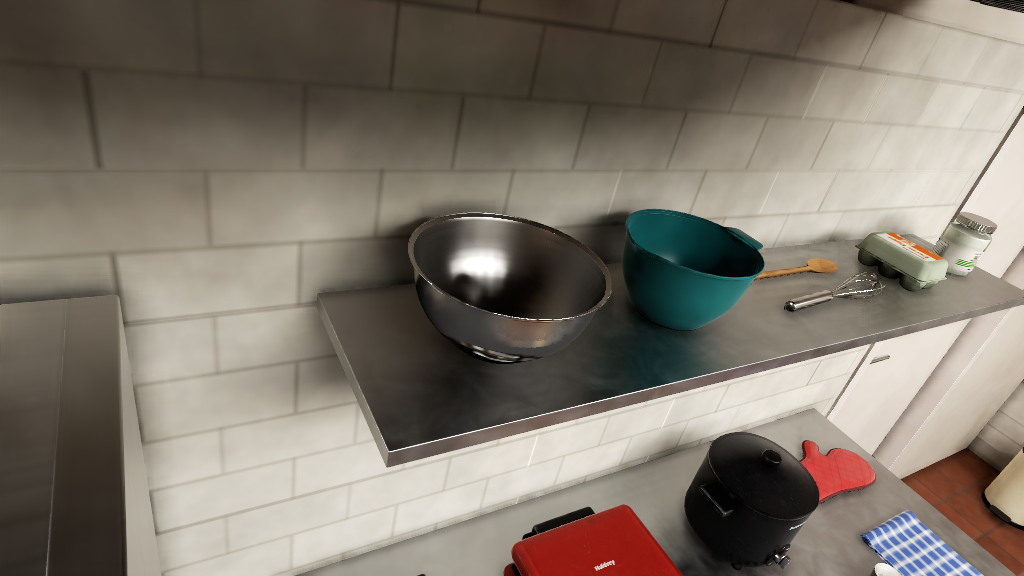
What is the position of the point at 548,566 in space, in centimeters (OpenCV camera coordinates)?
(6.9, 52.3, 113.9)

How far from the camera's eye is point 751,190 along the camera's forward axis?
1.175 m

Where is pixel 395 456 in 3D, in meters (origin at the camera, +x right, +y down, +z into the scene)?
(-0.121, 0.175, 0.631)

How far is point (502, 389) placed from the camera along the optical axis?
2.432ft

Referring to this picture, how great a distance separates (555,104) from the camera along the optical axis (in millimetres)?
851

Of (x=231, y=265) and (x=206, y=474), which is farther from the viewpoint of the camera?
(x=206, y=474)

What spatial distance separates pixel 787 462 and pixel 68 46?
1.466 m

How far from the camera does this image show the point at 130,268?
0.696 meters

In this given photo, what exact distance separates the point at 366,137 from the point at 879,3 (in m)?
0.935

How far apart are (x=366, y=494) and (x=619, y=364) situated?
0.577 m

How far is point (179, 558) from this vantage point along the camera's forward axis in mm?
985

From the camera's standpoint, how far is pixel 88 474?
0.488 metres

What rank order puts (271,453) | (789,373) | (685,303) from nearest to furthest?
(685,303)
(271,453)
(789,373)

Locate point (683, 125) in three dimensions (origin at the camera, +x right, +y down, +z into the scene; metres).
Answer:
(0.280, -0.266, 0.992)

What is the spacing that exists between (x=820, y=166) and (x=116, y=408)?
125.9cm

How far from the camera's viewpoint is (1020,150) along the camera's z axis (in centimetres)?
184.3

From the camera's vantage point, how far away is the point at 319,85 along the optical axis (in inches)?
26.98

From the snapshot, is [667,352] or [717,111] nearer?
[667,352]

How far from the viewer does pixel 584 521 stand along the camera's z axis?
1.245 meters

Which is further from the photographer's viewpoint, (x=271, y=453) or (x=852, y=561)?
(x=852, y=561)

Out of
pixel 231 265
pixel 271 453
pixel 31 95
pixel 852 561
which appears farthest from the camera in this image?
pixel 852 561

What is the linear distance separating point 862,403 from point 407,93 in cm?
238.1

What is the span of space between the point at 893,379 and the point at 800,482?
4.671 ft
